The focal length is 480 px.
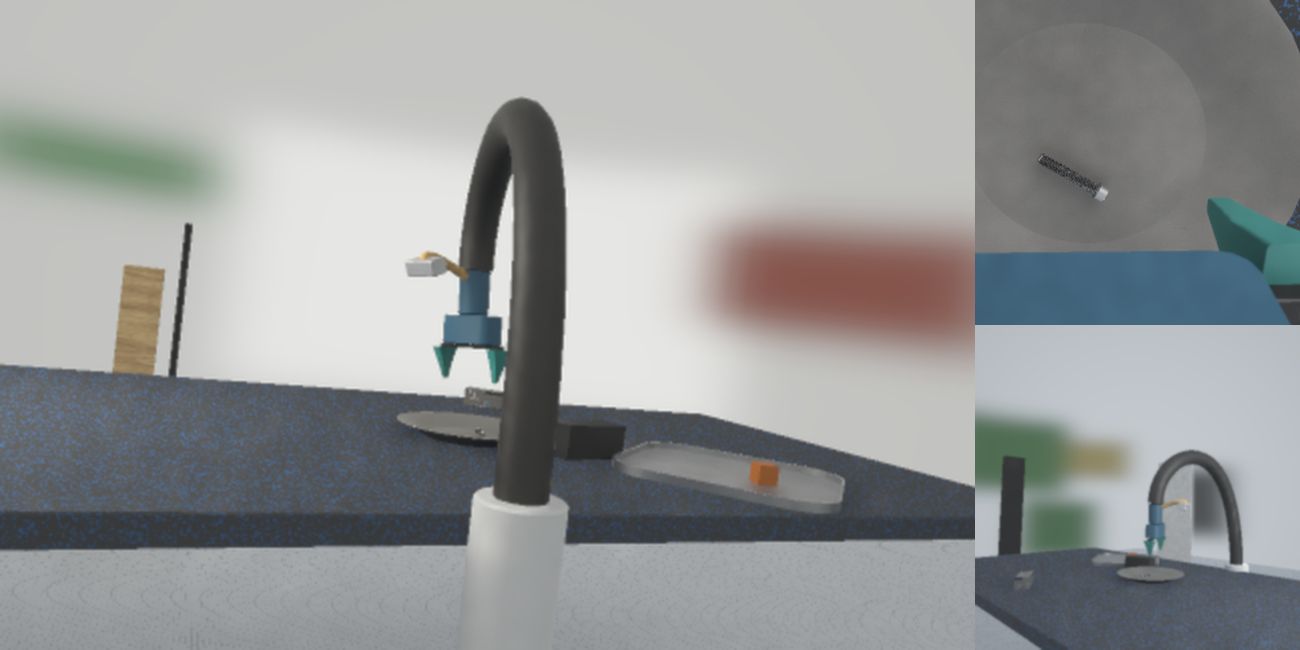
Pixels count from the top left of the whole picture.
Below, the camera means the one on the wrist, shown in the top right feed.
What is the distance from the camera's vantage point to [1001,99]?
0.767 ft

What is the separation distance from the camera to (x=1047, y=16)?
21.4 cm

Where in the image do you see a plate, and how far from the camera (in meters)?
[1084, 90], 0.235 meters

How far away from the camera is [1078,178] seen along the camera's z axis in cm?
25.1

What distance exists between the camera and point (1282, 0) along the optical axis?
22.4cm

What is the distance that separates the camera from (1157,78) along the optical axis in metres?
0.234

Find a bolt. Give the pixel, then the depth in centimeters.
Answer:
(1074, 177), 25.0 centimeters

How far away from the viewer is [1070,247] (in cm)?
27.7
